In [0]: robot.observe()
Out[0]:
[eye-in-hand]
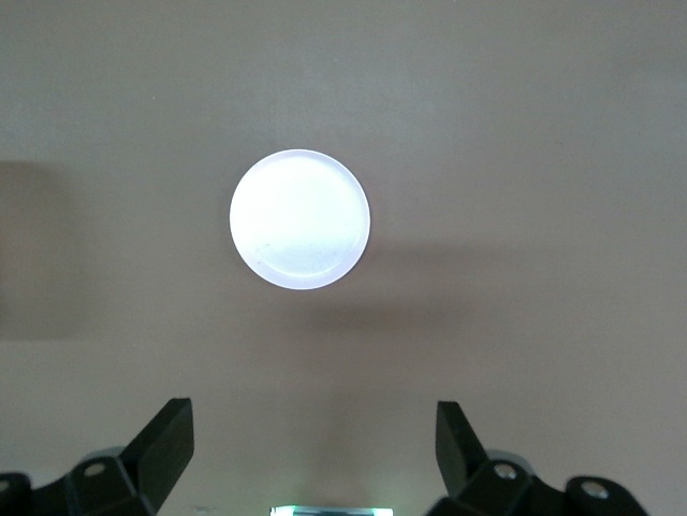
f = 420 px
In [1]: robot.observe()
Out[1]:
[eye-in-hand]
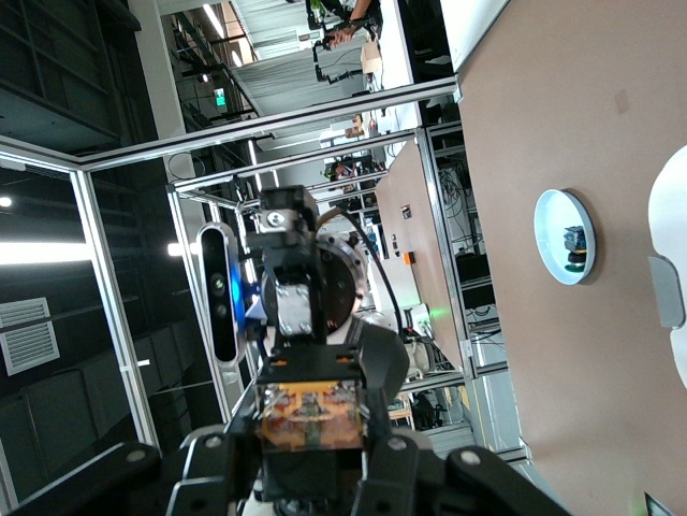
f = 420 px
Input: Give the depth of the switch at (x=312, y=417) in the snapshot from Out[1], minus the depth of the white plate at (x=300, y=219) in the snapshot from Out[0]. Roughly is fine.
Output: -44 centimetres
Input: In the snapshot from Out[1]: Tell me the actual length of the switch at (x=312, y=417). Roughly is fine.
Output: roughly 3 centimetres
